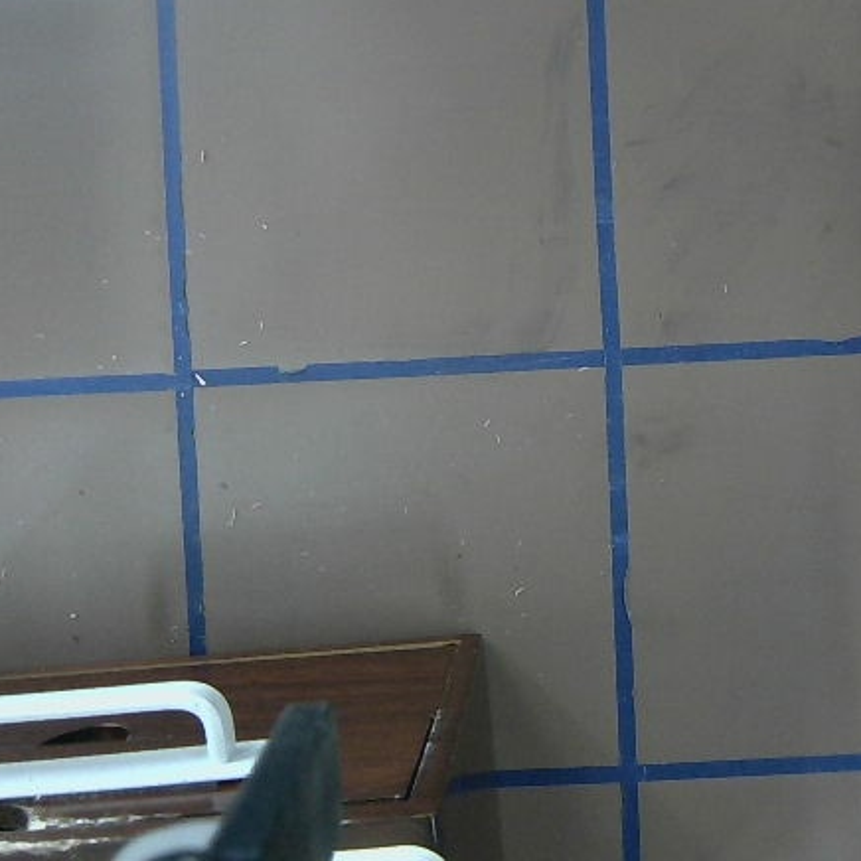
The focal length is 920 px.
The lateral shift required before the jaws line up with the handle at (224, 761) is 147 millimetres to the left.
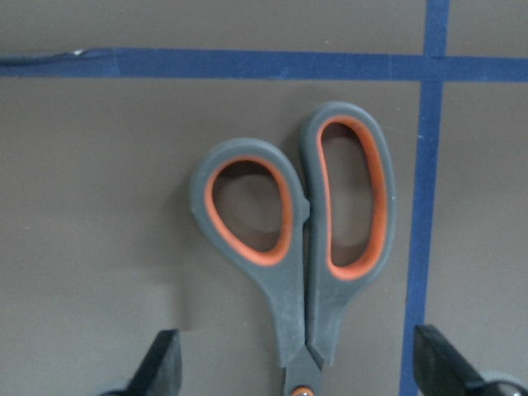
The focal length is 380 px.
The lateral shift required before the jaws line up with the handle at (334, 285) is 17 millimetres to the right.
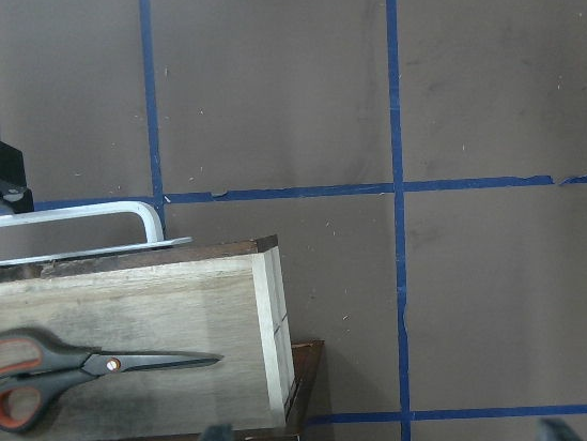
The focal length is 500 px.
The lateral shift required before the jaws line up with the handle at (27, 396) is 255 millimetres to the left.
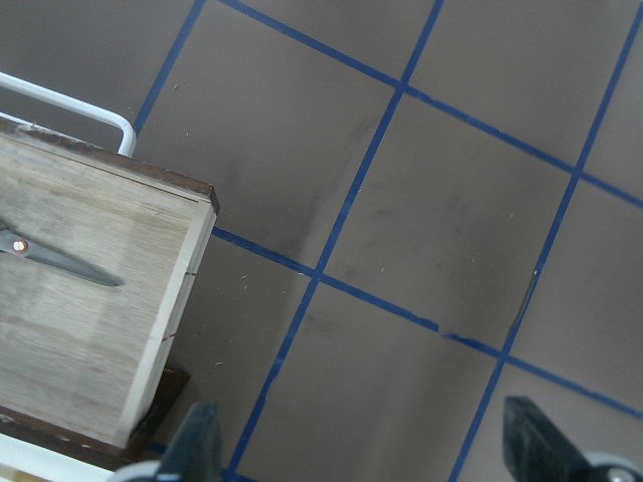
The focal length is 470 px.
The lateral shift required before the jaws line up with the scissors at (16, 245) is 255 millimetres to the left.
